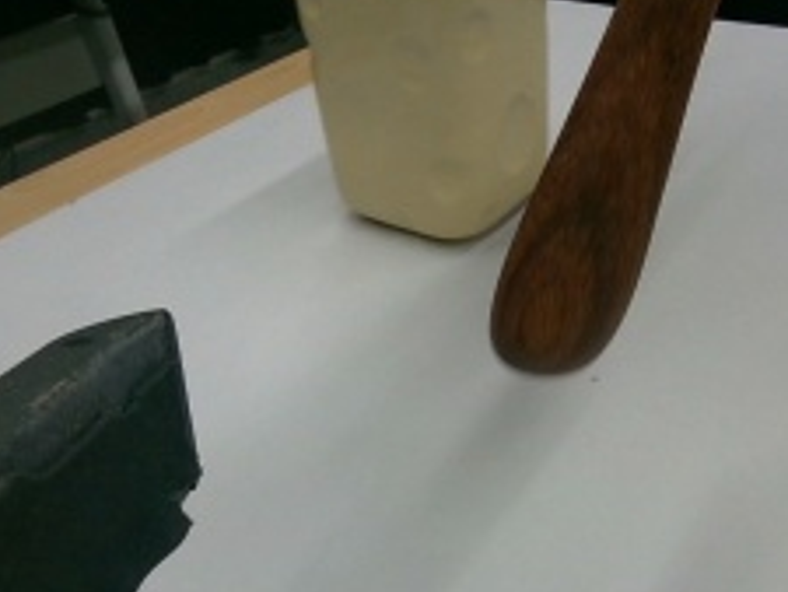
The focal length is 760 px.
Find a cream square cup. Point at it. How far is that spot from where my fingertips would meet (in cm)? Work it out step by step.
Where the fingertips would meet: pixel (545, 335), depth ~ 10.8 cm
Cream square cup: pixel (429, 89), depth ~ 29.0 cm
Forward = object depth - fingertip depth = 29.0 - 10.8 = 18.2 cm
Right of the fingertips ~ -3.6 cm
Down from the fingertips ~ -10.2 cm
Straight-line distance = sqrt(forward**2 + right**2 + down**2) = sqrt(18.2**2 + (-3.6)**2 + (-10.2)**2) = 21.2 cm
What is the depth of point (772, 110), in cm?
43.3
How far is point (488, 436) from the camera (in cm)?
25.3
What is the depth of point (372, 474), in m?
0.24
